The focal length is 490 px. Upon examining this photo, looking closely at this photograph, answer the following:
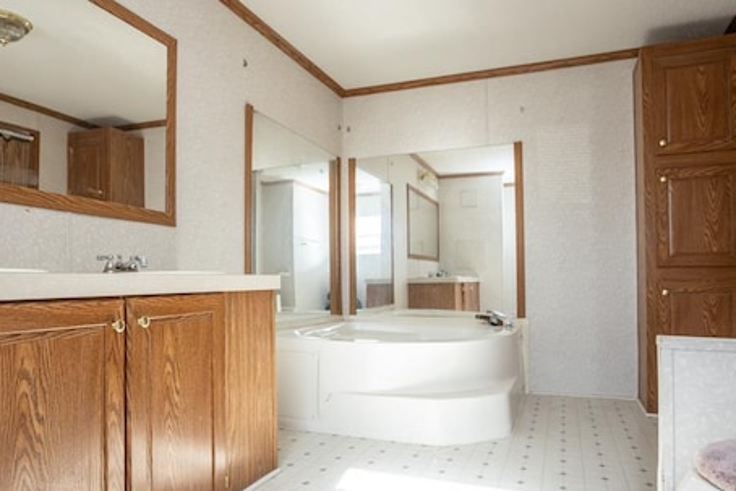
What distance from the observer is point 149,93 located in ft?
7.28

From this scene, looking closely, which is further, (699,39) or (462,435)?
(699,39)

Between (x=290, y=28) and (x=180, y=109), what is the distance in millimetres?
1164

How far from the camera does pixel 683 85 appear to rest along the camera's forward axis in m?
3.13

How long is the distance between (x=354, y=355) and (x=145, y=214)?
130cm

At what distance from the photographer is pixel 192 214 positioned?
2.47m

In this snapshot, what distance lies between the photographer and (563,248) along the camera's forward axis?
371cm

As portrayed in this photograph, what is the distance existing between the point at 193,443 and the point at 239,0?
241 cm

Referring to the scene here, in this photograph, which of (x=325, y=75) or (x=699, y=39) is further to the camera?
(x=325, y=75)

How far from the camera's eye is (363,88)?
428 centimetres

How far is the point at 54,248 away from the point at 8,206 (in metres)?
0.21

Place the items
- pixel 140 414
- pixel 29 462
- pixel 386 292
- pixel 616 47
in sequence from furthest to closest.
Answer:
pixel 386 292 > pixel 616 47 > pixel 140 414 > pixel 29 462

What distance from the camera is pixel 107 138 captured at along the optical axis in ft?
6.60

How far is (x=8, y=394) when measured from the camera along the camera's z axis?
40.9 inches

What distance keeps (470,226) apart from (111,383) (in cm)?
323

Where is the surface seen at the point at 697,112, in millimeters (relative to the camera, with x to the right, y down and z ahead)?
(2013, -805, 3088)

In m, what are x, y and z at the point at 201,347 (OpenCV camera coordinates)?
(-0.58, 0.36, 1.67)

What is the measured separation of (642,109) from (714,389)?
2.37m

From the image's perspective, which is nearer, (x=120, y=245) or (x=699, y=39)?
(x=120, y=245)

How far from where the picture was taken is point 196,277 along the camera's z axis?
65.7 inches

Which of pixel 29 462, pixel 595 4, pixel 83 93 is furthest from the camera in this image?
pixel 595 4

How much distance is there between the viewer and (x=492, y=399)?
8.53 ft

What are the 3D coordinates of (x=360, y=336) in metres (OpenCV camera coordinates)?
(-0.06, 0.66, 3.50)
